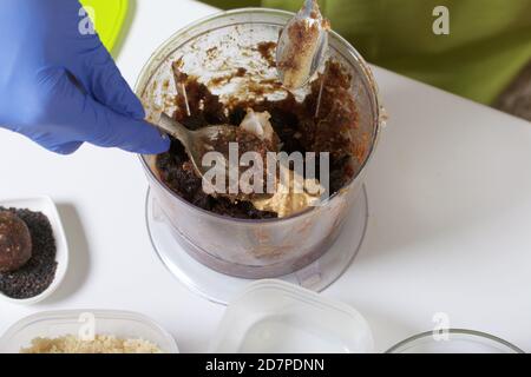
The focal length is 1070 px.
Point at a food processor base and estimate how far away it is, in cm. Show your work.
Position in the image: (233, 284)
Edges: (162, 260), (355, 253)
Apparent size = √((355 - 162)² + (260 - 253)²) = 193 px
True size ≈ 13.9 cm
Distance = focal length · true size / apparent size = 1070 · 13.9 / 193 = 77.1 cm
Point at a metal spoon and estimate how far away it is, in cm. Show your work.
Position in the image: (197, 139)
Edges: (156, 125), (233, 139)
Apparent size = √((233 - 156)² + (139 - 125)²) = 78 px
True size ≈ 5.4 cm
Distance = focal length · true size / apparent size = 1070 · 5.4 / 78 = 74.1 cm
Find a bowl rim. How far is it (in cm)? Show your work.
Position in the image: (288, 14)
Edges: (139, 75), (378, 141)
Apparent size = √((378 - 139)² + (141 - 75)²) = 248 px
True size ≈ 16.6 cm
Distance = focal length · true size / apparent size = 1070 · 16.6 / 248 = 71.6 cm
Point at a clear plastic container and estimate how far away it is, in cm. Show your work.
Position in the image: (251, 235)
Edges: (225, 13), (273, 277)
Apparent size = √((273 - 225)² + (277 - 13)²) = 268 px
True size ≈ 18.8 cm
Distance = focal length · true size / apparent size = 1070 · 18.8 / 268 = 75.1 cm
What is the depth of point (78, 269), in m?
0.770
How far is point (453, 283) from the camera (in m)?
0.757
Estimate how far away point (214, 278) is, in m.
0.768
